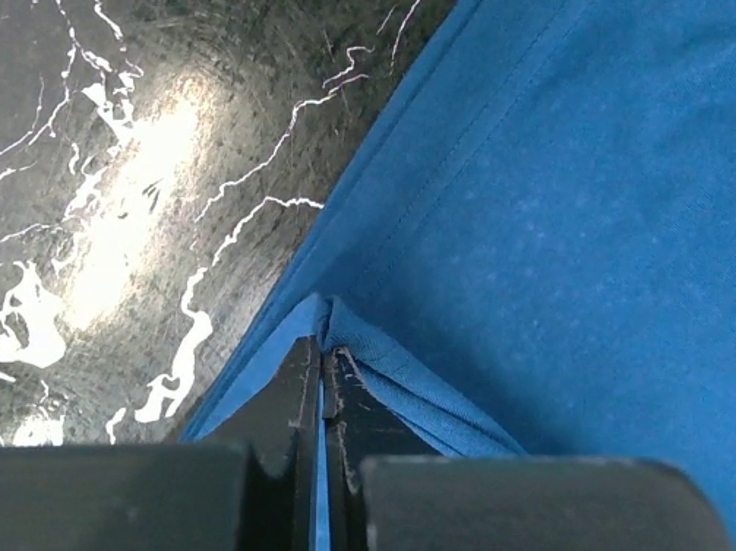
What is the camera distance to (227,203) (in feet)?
0.596

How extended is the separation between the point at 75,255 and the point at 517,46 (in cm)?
15.5

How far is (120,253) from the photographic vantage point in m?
0.185

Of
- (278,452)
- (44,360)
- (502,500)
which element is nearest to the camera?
(502,500)

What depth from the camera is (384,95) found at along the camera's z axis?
17.3 cm

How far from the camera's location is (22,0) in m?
0.158

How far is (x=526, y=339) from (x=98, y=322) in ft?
0.491

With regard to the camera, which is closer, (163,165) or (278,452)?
(278,452)

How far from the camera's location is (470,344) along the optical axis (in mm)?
202

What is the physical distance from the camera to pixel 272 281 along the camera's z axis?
7.55 inches

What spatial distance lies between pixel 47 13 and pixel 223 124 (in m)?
0.058

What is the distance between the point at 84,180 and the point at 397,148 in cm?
10.0

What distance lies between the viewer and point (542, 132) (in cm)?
17.9

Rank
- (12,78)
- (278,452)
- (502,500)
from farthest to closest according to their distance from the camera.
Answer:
(12,78) → (278,452) → (502,500)

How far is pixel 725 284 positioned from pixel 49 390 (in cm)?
24.1

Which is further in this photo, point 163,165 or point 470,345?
point 470,345

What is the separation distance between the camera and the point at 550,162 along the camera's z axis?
0.598ft

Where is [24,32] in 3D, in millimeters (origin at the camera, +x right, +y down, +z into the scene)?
(-101, -71, 161)

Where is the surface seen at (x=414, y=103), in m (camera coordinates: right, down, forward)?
(0.014, -0.052, 0.172)

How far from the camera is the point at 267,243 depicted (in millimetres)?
187

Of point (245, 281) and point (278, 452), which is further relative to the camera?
point (245, 281)

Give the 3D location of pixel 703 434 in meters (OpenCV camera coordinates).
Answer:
(0.125, 0.060, 0.218)

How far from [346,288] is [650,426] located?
4.95 inches
